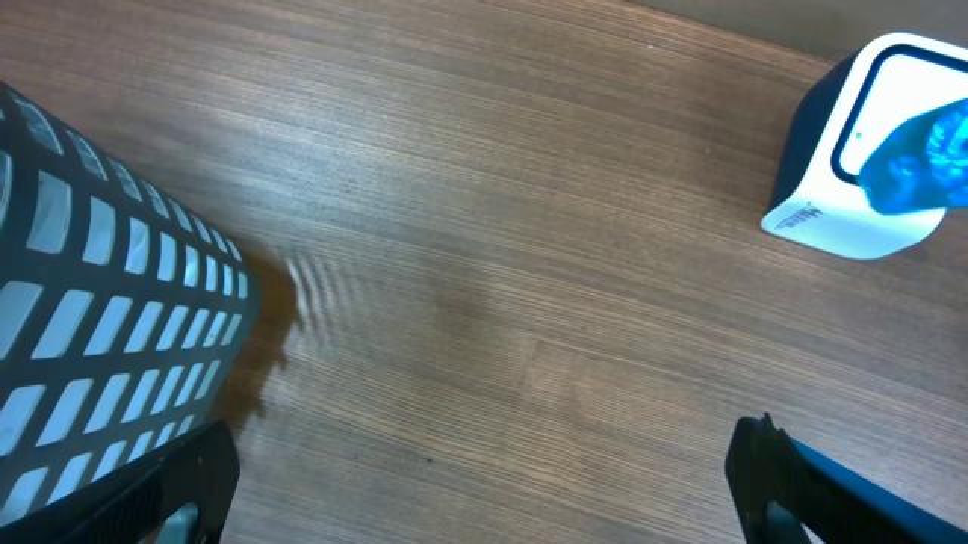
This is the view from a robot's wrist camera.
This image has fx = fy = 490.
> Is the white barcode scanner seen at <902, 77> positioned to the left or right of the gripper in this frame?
Right.
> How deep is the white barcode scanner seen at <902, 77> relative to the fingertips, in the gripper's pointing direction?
25cm or so.
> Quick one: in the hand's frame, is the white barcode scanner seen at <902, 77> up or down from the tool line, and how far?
Move the gripper 5cm up.
